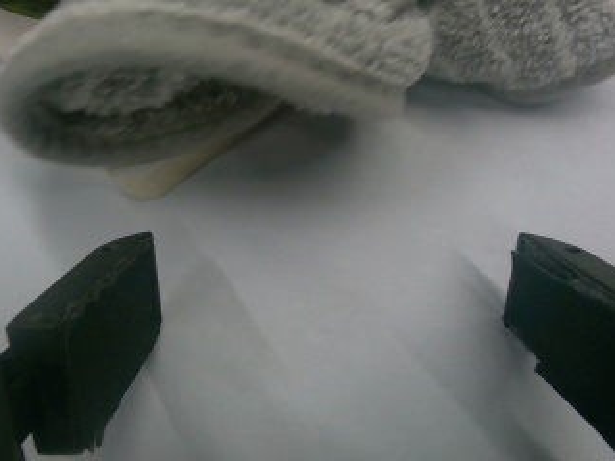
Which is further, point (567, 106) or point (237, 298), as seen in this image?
point (567, 106)

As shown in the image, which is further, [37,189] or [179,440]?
[37,189]

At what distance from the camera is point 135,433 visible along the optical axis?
0.087 metres

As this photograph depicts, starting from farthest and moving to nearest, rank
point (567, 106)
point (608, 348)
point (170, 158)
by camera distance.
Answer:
point (567, 106) → point (170, 158) → point (608, 348)

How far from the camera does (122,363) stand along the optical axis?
2.84 inches

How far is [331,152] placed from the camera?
0.125m

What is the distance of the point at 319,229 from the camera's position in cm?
11.3

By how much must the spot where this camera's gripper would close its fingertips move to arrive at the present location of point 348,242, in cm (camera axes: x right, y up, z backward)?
(0.5, 0.3, 0.2)

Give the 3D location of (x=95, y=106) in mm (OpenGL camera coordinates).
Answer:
(-47, 27, -91)

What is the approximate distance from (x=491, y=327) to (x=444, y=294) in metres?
0.013

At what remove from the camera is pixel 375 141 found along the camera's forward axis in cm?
12.8

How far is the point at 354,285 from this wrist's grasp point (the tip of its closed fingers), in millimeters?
12

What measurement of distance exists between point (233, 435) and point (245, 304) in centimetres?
2.9

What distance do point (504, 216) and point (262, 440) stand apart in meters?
0.085

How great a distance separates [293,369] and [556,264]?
57mm

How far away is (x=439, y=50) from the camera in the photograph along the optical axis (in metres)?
0.119

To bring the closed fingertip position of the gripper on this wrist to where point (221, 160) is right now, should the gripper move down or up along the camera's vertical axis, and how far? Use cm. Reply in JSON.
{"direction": "up", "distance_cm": 2.7}

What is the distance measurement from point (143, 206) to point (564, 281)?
9.9cm

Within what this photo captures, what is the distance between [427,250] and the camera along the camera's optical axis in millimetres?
110

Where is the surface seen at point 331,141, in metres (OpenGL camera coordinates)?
(0.007, 0.027, -0.127)

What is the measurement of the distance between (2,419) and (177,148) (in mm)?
71

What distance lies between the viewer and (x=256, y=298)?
103 mm

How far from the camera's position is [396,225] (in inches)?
4.48

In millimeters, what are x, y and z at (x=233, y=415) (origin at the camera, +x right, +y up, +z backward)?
(-16, -40, -90)

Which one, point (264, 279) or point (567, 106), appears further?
point (567, 106)

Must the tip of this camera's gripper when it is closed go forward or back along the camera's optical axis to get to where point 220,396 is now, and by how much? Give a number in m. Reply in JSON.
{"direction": "back", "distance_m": 0.021}

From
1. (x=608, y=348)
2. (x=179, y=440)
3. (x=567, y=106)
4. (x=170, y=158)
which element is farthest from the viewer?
(x=567, y=106)
